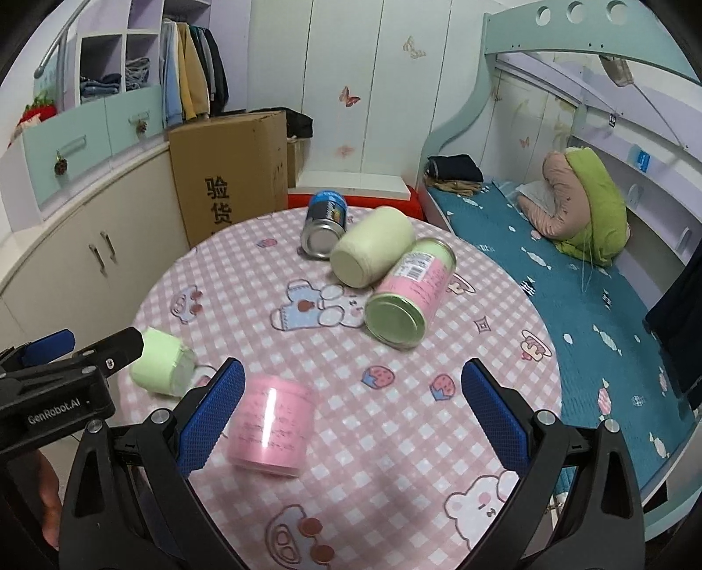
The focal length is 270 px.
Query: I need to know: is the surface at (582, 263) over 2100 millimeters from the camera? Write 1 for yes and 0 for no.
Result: 0
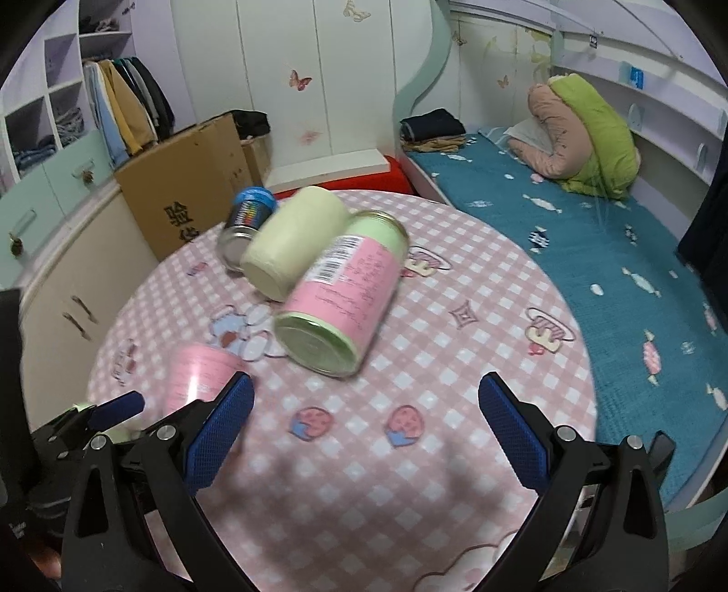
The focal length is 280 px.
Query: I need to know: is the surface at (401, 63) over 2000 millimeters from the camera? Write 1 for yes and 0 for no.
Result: 0
